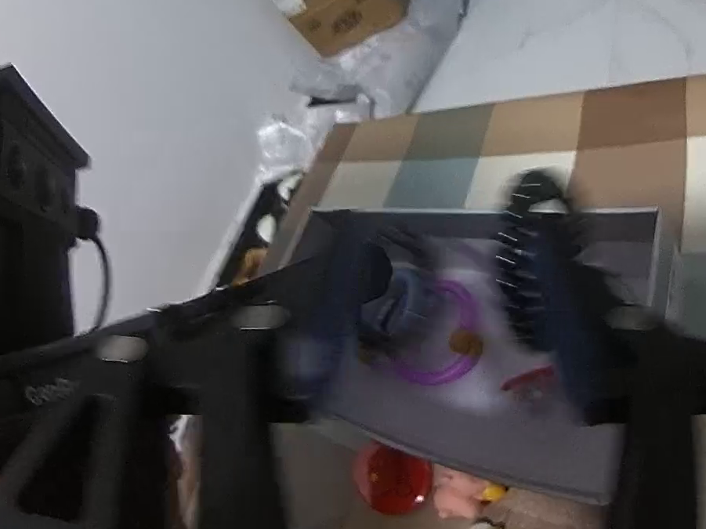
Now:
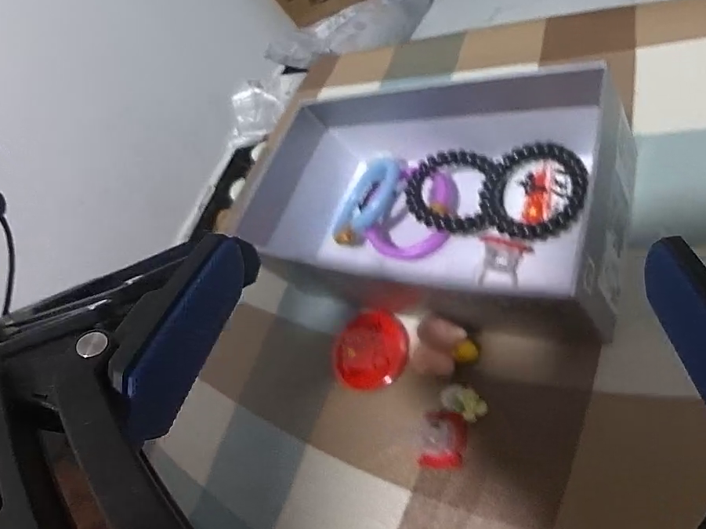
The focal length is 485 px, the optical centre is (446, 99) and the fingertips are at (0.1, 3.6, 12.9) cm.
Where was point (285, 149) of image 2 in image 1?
[301, 250]
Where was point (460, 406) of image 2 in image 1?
out of view
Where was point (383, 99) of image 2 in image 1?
[400, 210]
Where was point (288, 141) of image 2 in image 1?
[303, 242]
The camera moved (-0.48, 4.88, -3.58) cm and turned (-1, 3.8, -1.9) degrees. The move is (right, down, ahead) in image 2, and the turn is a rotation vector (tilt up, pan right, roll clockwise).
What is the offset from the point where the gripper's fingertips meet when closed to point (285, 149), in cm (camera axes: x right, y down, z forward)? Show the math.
Same point in image 1: (301, 250)
Lens distortion: too large to triangulate
Estimated depth ≈ 26.7 cm
Right of the camera ≈ -9.2 cm
Down from the camera ≈ 2.9 cm
From the fingertips = (right, down, depth) - fingertips = (-9.2, 2.9, 26.7) - (0.1, 3.6, 12.9) = (-9.3, -0.7, 13.8) cm
Is that point where the fingertips would close? no
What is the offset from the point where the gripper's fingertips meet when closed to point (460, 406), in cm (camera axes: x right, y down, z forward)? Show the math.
Same point in image 1: out of view, so can't triangulate
Estimated depth ≈ 17.5 cm
Right of the camera ≈ 0.6 cm
Down from the camera ≈ 12.9 cm
From the fingertips = (right, down, depth) - fingertips = (0.6, 12.9, 17.5) - (0.1, 3.6, 12.9) = (0.5, 9.3, 4.6) cm
Is that point where the fingertips would close? no
